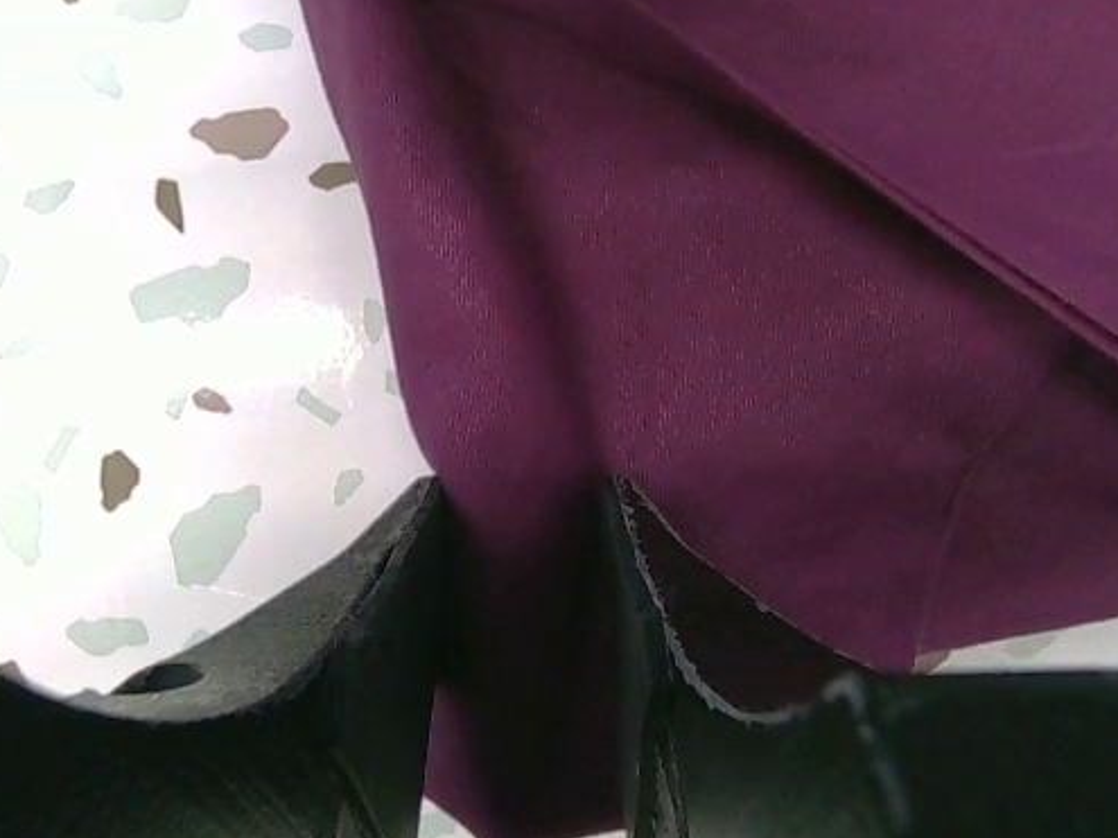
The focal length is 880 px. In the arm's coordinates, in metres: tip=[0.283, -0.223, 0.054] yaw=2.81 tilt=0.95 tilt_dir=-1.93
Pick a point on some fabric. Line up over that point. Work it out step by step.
Fabric: pixel (820, 166)
Where the gripper would land: (528, 493)
Error right in the image ≈ 0.056 m
Error up in the image ≈ 0.062 m
Image right, in the arm's axes = (cos(yaw), sin(yaw)) = (cos(2.81), sin(2.81)) = (-0.946, 0.326)
Image up, in the arm's axes = (-sin(yaw), cos(yaw)) = (-0.326, -0.946)
Move = error right × image right + error up × image up = 0.056 × (-0.946, 0.326) + 0.062 × (-0.326, -0.946) = (-0.073, -0.040) m
Target = tip + move = (0.283, -0.223) + (-0.073, -0.040) = (0.210, -0.263) m
Distance to move = √((-0.073)² + (-0.040)²) = 0.083 m
Lined up before moving (within 0.02 m)? 0.083 ≥ 0.02, so no
